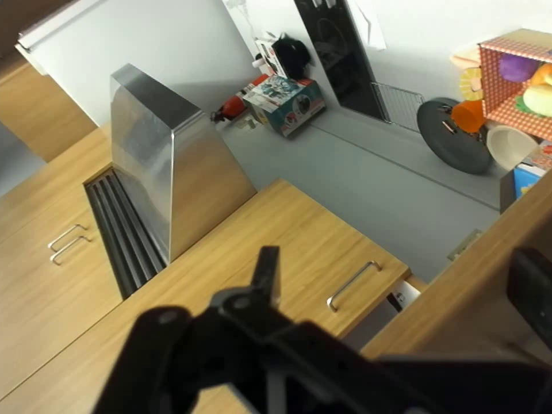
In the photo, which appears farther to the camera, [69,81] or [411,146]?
[69,81]

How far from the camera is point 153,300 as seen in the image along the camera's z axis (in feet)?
3.066

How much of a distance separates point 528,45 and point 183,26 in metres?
1.620

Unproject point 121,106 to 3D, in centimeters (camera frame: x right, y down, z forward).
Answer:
(-47.6, -31.1, 134.7)

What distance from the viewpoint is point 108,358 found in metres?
0.872

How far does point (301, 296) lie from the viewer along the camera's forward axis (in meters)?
0.742

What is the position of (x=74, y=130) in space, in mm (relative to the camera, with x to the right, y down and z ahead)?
(-1247, -478, 2732)

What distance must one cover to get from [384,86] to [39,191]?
4.528ft

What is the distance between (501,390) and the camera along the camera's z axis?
3.26 inches

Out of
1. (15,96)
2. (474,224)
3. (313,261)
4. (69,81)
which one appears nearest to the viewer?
(313,261)

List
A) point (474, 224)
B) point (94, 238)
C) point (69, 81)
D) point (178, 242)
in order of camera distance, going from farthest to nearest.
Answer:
point (69, 81) > point (94, 238) > point (474, 224) > point (178, 242)

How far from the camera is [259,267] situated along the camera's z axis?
0.139 meters

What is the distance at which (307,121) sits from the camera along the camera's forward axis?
6.138ft

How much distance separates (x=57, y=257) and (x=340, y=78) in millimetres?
1098

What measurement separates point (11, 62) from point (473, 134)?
9.534 feet

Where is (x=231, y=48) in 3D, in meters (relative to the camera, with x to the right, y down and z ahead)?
(-0.219, -0.789, 2.123)

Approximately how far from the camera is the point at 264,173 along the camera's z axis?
68.92 inches

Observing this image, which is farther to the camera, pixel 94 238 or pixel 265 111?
pixel 265 111

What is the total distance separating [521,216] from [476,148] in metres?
1.055

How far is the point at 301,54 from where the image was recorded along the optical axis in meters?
1.680

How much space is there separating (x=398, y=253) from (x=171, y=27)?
147.6 centimetres

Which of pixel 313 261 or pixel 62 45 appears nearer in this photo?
pixel 313 261

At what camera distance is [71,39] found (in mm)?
1793
